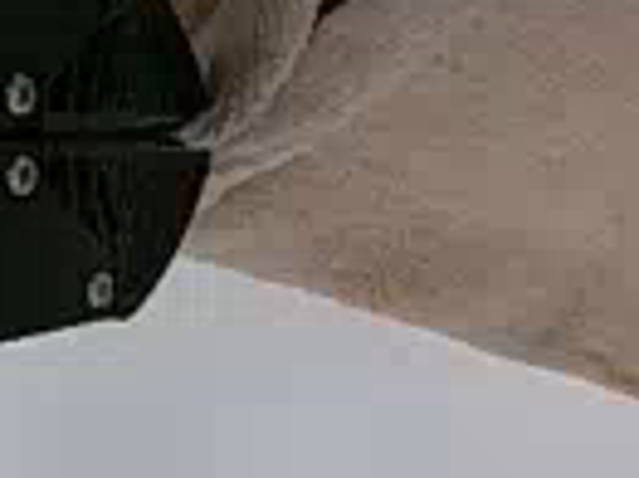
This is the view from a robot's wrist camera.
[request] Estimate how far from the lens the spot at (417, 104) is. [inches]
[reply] about 10.9 in
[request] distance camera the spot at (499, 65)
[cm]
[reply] about 26.9 cm
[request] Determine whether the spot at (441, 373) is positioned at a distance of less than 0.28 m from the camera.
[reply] no
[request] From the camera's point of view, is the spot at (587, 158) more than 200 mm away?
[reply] yes
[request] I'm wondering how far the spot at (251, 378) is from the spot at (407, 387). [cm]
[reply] about 5.7 cm
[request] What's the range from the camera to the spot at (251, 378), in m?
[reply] about 0.407 m
